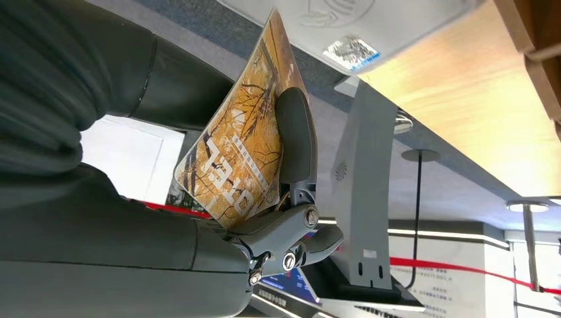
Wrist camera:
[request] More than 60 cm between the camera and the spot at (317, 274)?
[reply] yes
